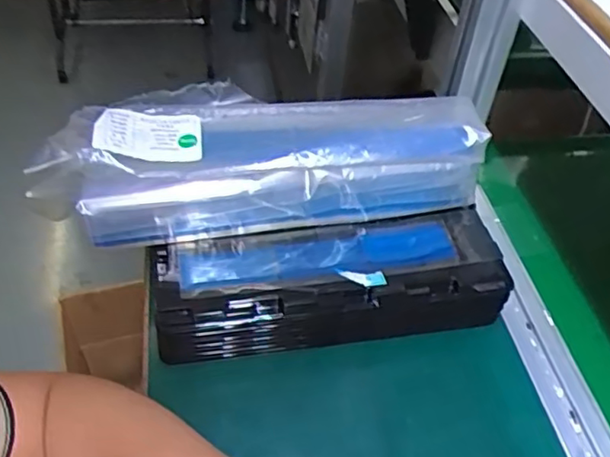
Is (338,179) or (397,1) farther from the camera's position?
(397,1)

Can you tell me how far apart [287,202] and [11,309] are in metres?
1.17

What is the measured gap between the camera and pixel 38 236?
1.36 metres

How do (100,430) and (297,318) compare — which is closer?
(100,430)

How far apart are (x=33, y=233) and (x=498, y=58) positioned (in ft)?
3.72

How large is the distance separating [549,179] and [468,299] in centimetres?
37.8

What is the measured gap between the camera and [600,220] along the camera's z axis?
2.624ft

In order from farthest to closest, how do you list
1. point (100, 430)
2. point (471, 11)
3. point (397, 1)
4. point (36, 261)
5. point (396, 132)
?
point (36, 261), point (397, 1), point (471, 11), point (396, 132), point (100, 430)

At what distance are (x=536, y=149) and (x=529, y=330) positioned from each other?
0.32 m

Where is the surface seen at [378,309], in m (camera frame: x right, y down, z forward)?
(0.056, 0.062, 0.464)

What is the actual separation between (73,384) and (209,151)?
0.19m

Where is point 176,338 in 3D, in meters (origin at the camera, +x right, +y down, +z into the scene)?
(-0.094, 0.081, 0.447)

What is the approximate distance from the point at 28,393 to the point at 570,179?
2.168 feet

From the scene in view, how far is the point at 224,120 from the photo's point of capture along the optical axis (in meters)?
0.49

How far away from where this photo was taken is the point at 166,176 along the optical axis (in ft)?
1.46

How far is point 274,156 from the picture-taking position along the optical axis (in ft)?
1.48

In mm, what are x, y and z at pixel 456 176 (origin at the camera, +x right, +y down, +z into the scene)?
(124, -42, 493)

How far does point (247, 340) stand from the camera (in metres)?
0.46

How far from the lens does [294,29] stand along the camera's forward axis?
53.28 inches

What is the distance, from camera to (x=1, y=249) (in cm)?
137.5

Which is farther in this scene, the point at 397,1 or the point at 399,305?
the point at 397,1

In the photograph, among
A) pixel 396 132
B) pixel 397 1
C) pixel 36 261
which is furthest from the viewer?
pixel 36 261

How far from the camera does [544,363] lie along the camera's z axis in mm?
498
